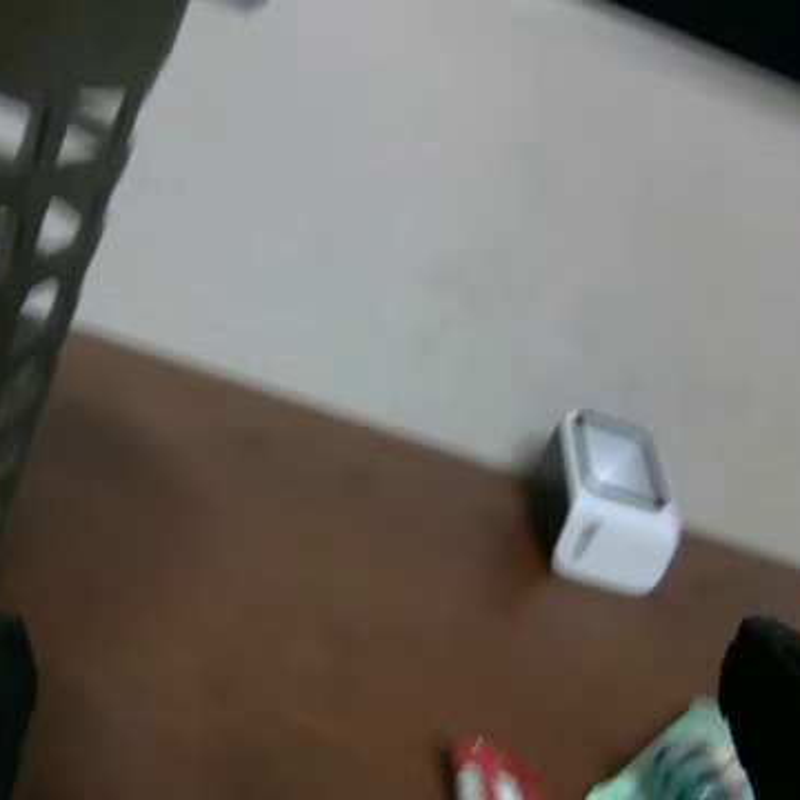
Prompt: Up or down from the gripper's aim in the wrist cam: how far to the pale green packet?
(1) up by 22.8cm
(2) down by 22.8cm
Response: (2) down by 22.8cm

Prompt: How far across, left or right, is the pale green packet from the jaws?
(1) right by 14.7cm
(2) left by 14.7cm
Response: (1) right by 14.7cm

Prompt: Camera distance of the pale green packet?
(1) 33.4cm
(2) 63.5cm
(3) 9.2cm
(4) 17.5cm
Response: (1) 33.4cm

